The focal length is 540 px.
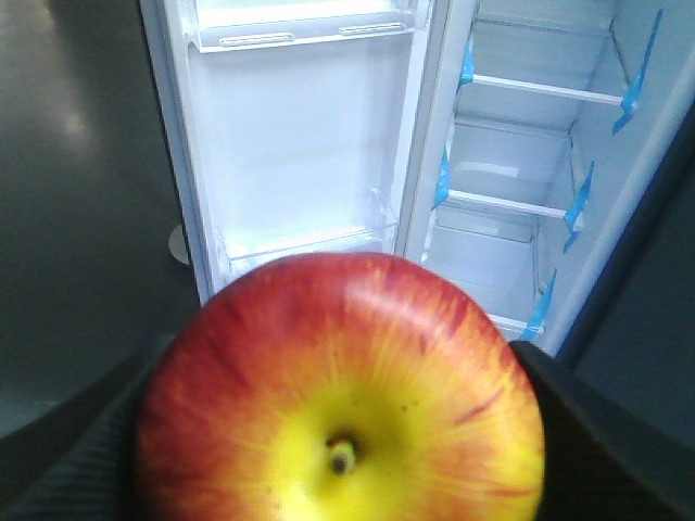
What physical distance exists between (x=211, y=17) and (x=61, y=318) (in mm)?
1353

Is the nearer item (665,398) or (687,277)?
(687,277)

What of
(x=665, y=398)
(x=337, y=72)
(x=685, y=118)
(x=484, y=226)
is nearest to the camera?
(x=337, y=72)

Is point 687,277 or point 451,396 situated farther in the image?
point 687,277

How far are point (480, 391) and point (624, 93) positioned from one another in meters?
1.056

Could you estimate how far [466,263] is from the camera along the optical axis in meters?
1.489

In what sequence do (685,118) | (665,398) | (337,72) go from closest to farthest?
(337,72) → (685,118) → (665,398)

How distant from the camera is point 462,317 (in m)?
0.093

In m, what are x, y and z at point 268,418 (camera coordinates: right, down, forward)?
(-0.012, 0.027, 0.083)

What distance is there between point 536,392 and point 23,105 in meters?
2.958

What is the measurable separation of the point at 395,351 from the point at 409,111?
2.342ft

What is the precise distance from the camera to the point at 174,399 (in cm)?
8.5

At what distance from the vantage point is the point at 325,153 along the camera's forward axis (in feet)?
2.588

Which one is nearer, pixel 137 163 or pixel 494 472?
pixel 494 472

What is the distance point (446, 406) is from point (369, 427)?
1.3 cm

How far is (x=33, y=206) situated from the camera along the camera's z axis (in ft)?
6.575

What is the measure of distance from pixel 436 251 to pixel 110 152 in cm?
152.4

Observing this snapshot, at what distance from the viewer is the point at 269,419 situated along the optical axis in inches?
3.28

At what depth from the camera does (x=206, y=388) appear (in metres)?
0.085

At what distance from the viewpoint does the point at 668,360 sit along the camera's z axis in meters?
1.011

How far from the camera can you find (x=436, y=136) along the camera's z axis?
0.914m

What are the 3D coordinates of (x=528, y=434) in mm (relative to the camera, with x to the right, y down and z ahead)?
(30, 31, 88)

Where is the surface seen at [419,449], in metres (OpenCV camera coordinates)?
(0.012, 0.032, 0.085)
